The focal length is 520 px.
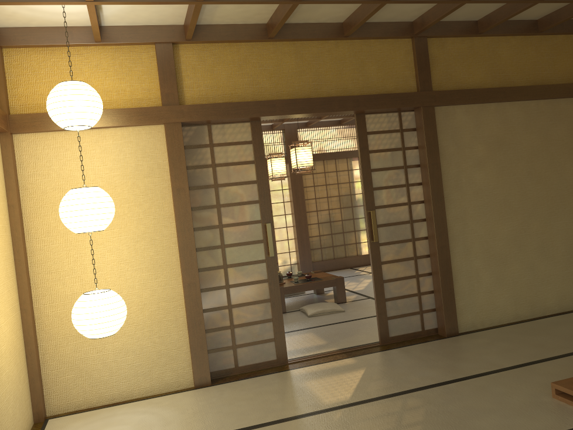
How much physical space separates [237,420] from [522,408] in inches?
73.0

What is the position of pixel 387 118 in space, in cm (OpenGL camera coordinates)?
(99, 94, -507)

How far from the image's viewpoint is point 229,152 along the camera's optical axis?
15.2ft

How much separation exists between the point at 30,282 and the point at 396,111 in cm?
359

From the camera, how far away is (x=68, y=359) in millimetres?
4124

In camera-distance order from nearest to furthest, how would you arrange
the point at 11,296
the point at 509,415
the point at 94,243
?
the point at 509,415 < the point at 11,296 < the point at 94,243

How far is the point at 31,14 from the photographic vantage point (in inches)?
149

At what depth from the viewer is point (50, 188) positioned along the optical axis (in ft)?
13.5

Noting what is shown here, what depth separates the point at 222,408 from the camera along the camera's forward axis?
12.6ft

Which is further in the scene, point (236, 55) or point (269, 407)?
point (236, 55)

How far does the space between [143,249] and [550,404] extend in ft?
10.3

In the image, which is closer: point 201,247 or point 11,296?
point 11,296

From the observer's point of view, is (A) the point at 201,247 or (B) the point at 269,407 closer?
(B) the point at 269,407

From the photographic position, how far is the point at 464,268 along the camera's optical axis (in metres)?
5.15

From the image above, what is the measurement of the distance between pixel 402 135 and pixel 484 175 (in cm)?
93

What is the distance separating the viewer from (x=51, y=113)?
3407 millimetres

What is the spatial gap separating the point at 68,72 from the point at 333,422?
10.9 ft

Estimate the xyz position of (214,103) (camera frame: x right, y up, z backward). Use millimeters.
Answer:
(-614, 943, -4397)

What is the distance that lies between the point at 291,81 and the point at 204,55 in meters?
0.80

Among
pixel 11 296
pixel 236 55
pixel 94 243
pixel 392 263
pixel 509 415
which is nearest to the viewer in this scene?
pixel 509 415

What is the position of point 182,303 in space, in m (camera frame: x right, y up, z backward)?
(-0.88, -0.75, -4.38)

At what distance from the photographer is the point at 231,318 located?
4.62m

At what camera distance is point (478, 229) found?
5.20m
